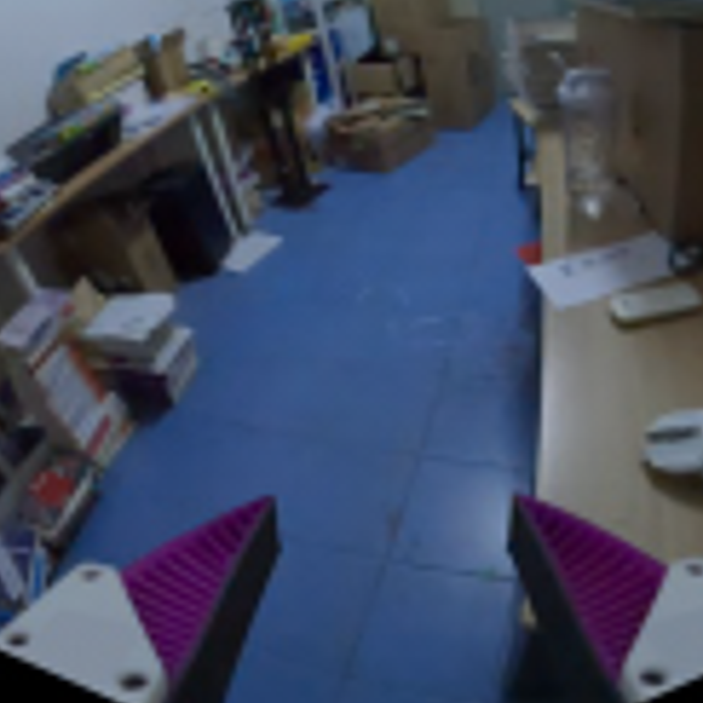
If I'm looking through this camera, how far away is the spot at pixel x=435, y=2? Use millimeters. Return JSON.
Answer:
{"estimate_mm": 2789}
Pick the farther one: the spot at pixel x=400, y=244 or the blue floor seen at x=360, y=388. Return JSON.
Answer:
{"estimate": "spot at pixel x=400, y=244"}
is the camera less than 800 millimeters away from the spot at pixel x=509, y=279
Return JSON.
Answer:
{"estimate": false}
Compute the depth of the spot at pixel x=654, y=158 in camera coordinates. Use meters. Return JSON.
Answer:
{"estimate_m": 0.573}
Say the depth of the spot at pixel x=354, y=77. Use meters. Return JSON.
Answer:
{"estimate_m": 2.981}
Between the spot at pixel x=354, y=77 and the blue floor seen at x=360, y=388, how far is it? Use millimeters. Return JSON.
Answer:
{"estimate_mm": 2394}
